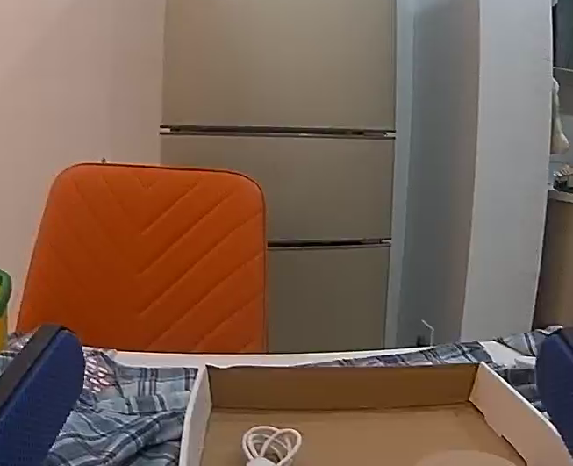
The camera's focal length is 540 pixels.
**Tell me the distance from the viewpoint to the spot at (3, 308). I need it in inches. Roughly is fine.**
The spot at (3, 308) sits about 16 in away.

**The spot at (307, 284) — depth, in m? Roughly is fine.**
1.22 m, roughly.

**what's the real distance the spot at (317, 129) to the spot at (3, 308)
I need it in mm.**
Around 866 mm.

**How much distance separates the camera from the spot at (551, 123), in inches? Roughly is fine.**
53 in, roughly.

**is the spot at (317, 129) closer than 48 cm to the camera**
no

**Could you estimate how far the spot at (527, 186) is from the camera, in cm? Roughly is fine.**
Approximately 136 cm.

